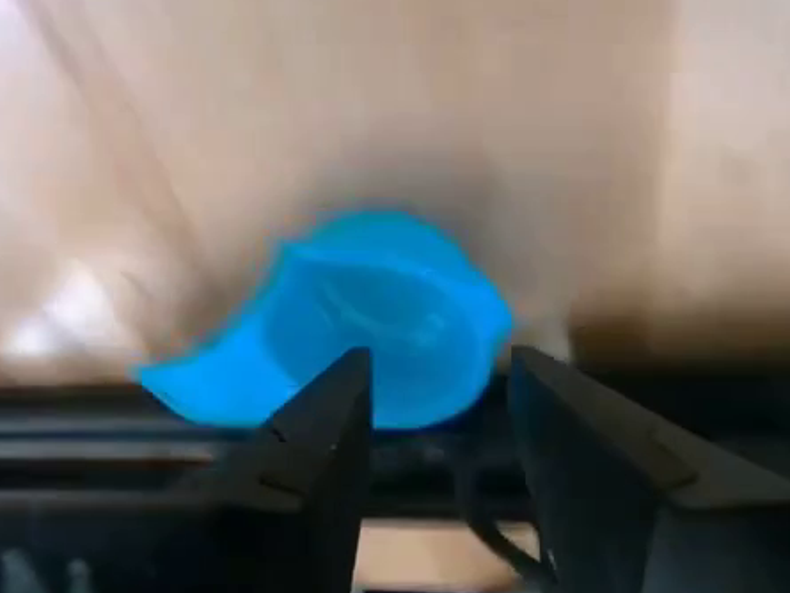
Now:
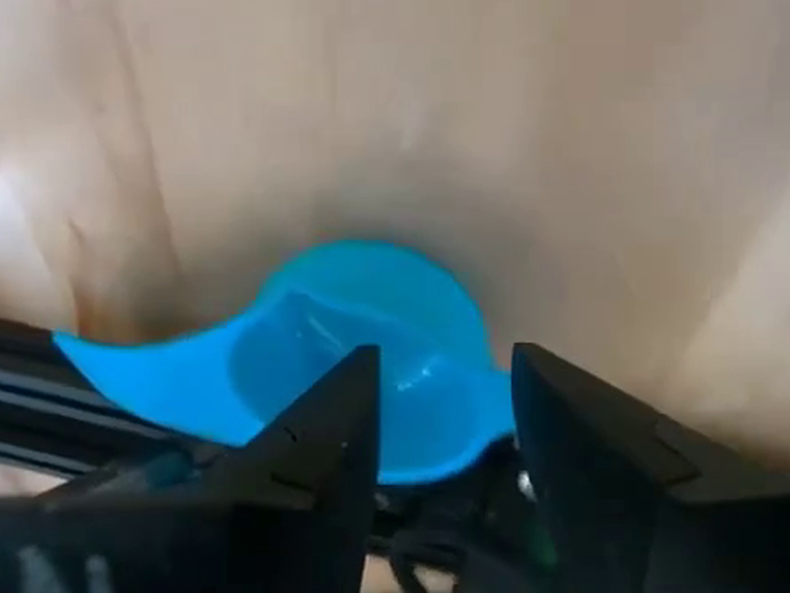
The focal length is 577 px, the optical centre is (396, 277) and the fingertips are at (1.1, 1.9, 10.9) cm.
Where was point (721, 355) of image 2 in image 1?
[689, 234]
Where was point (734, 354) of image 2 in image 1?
[699, 228]
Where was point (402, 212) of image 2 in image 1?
[375, 176]
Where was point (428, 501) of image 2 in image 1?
[474, 441]
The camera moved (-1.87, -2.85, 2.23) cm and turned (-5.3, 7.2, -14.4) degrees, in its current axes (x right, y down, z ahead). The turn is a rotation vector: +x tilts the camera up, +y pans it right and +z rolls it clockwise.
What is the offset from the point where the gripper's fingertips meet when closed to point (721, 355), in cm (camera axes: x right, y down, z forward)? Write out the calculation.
In image 1: (689, 234)
Lens distortion: small
Without the rotation = (689, 234) rotated by (5.3, -7.2, 14.4) degrees = (613, 246)
Parallax in y = 246 - 355 = -109 px
Pixels from centre = 246 - 277 = -31 px
Depth = (focal length · move down - pixels from centre · move ahead) / parallax = (577 · (-2.85) - (-31) · 2.23) / (-109) = (-1644.45 - (-69.13)) / (-109) = -1575.32 / (-109) = 14.5 cm
Right of the camera = (x - centre x) · depth / focal length = (721 - 396) · 14.5 / 577 = 8.2 cm
Down from the camera = (y - centre y) · depth / focal length = (355 - 277) · 14.5 / 577 = 2.0 cm
Offset = (right, down, depth) - fingertips = (8.2, 2.0, 14.5) - (1.1, 1.9, 10.9) = (7.1, 0.1, 3.6) cm
Would the fingertips close on that exact spot? no
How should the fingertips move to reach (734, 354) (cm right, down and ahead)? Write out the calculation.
In image 1: (699, 228)
Lens distortion: small
Without the rotation = (699, 228) rotated by (5.3, -7.2, 14.4) degrees = (623, 243)
Parallax in x = 623 - 734 = -111 px
Pixels from centre = 623 - 396 = 227 px
Depth = (focal length · move right - pixels from centre · move ahead) / parallax = (577 · (-1.87) - 227 · 2.23) / (-111) = (-1078.99 - 506.21) / (-111) = -1585.2 / (-111) = 14.3 cm
Right of the camera = (x - centre x) · depth / focal length = (734 - 396) · 14.3 / 577 = 8.4 cm
Down from the camera = (y - centre y) · depth / focal length = (354 - 277) · 14.3 / 577 = 1.9 cm
Offset = (right, down, depth) - fingertips = (8.4, 1.9, 14.3) - (1.1, 1.9, 10.9) = (7.3, 0.0, 3.4) cm
Would the fingertips close on that exact spot? no
